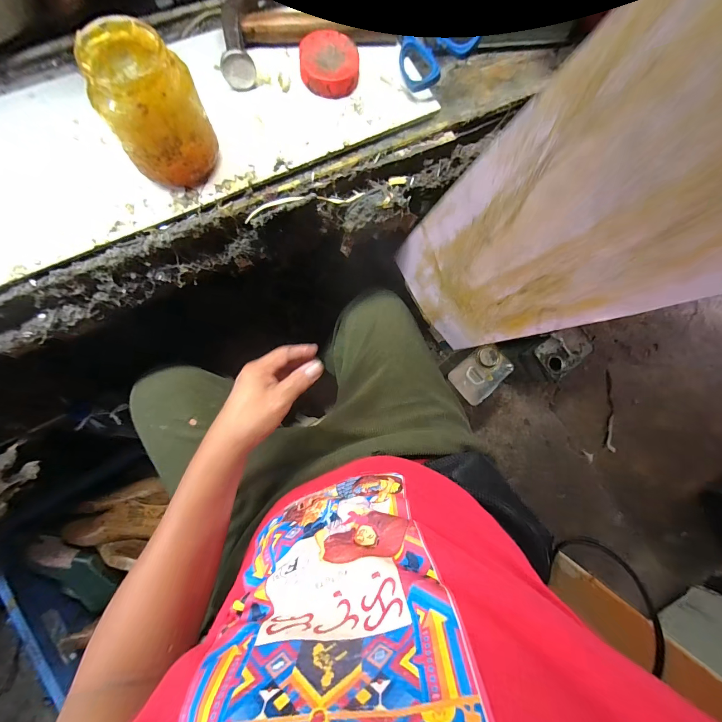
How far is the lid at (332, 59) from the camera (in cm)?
37.2
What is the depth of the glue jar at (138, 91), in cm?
29.2
